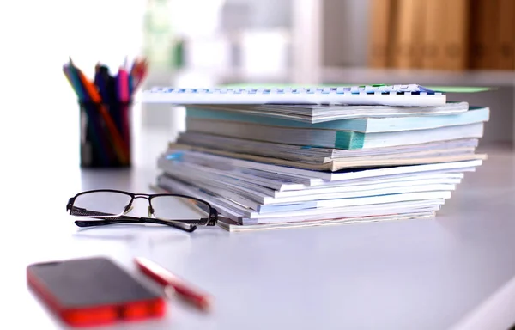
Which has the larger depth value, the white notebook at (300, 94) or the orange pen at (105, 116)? orange pen
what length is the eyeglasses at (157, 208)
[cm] 15.3
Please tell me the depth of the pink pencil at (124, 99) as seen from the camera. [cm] 144.5
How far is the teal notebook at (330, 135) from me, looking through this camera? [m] 1.053
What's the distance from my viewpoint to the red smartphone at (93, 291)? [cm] 78.3
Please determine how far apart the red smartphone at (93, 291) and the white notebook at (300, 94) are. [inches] 14.2
